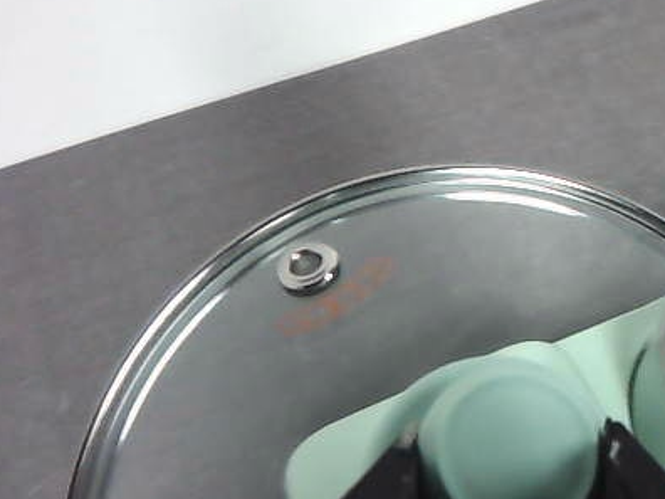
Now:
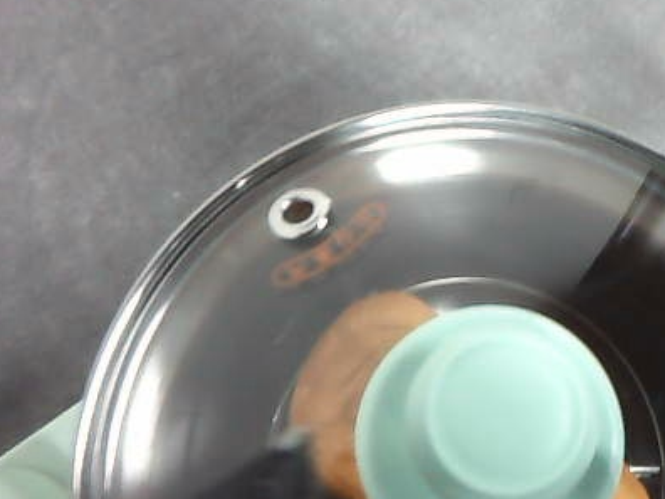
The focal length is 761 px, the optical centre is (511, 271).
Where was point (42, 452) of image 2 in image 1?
[567, 350]
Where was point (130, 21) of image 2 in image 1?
[571, 153]
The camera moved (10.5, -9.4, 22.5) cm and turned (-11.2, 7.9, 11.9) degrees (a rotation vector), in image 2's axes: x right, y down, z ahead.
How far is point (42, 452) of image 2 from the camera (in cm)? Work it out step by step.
Match in image 1: (567, 350)
Lens distortion: small
Without the rotation = (567, 350) rotated by (11.2, -7.9, -11.9) degrees = (462, 199)
Shift in x = 462 - 42 = 420 px
Pixels from centre = 462 - 511 = -49 px
Depth = (focal length * move right - pixels from centre * move ahead) / shift = (761 * 10.5 - (-49) * 22.5) / 420 = (7990.5 - (-1102.5)) / 420 = 9093 / 420 = 21.6 cm
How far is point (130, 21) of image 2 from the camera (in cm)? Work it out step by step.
Match in image 1: (571, 153)
Lens distortion: small
Without the rotation = (571, 153) rotated by (11.2, -7.9, -11.9) degrees = (424, -5)
Shift in x = 424 - 130 = 294 px
Pixels from centre = 424 - 511 = -87 px
Depth = (focal length * move right - pixels from centre * move ahead) / shift = (761 * 10.5 - (-87) * 22.5) / 294 = (7990.5 - (-1957.5)) / 294 = 9948 / 294 = 33.8 cm
